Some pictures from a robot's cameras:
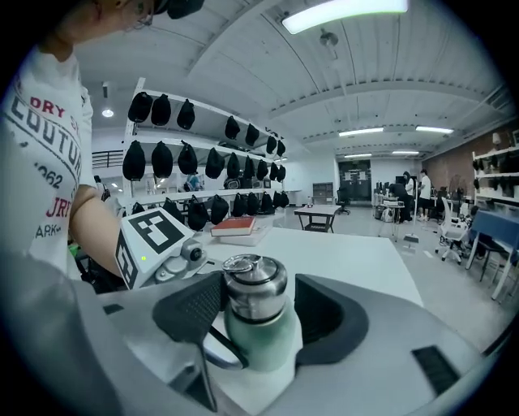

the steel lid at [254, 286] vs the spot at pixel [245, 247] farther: spot at pixel [245, 247]
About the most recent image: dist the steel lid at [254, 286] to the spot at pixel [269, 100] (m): 3.02
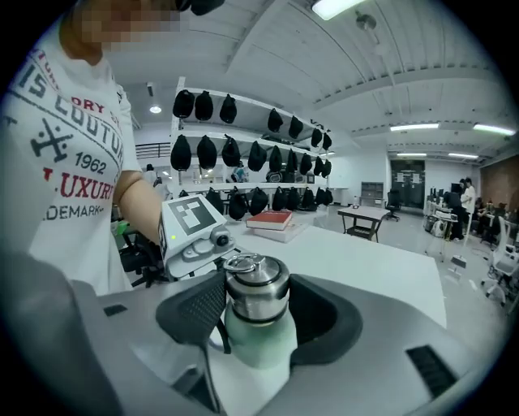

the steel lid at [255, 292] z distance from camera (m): 0.09
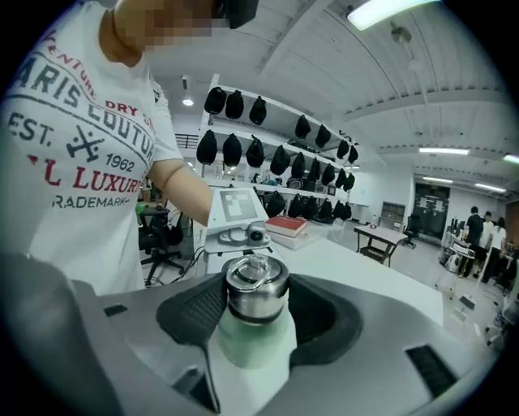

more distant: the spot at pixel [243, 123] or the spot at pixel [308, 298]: spot at pixel [243, 123]
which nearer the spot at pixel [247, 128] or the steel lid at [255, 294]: steel lid at [255, 294]
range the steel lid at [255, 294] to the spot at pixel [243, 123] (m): 1.81
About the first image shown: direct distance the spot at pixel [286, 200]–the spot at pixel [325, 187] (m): 3.43
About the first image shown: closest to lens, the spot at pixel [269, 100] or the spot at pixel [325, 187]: spot at pixel [269, 100]
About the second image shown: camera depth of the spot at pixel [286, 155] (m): 1.40
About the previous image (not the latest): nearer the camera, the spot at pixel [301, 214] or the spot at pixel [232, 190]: spot at pixel [232, 190]
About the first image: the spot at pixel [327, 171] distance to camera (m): 4.27
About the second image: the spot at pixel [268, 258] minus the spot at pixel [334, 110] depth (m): -1.99
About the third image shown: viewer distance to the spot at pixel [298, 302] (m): 0.07
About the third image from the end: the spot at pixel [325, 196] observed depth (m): 4.49
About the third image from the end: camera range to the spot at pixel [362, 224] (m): 2.76
